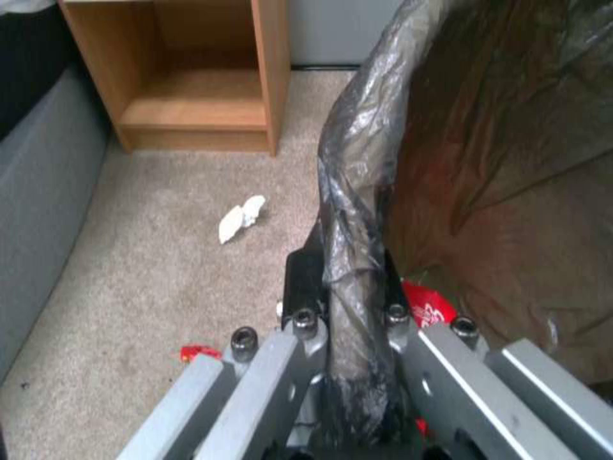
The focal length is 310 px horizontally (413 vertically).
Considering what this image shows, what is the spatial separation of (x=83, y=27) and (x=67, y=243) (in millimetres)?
324

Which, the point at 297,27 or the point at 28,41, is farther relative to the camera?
the point at 297,27

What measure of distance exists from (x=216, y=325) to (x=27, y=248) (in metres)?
0.298

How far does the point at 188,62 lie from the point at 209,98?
169 millimetres

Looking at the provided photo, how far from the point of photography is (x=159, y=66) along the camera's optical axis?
90.1 centimetres

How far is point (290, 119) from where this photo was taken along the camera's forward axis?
2.827 ft

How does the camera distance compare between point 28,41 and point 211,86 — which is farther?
point 211,86

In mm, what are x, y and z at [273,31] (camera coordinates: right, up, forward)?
(-77, 360, 742)

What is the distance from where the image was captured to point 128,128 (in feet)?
2.484

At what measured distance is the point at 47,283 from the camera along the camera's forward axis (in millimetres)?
507

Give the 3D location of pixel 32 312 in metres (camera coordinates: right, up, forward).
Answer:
(-0.425, -0.094, 0.480)

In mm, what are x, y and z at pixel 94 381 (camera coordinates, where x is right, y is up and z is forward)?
(-342, -181, 500)

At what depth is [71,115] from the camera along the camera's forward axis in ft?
1.930

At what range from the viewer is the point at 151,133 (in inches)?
30.63

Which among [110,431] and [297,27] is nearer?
[110,431]

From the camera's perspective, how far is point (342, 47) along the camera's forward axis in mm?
937

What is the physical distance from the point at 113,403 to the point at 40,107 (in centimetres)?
39.4

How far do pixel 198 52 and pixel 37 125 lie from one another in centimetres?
53.1

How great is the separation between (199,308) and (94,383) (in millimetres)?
182

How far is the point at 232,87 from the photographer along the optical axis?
845 millimetres

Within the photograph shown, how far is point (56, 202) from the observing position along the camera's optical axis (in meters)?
0.533
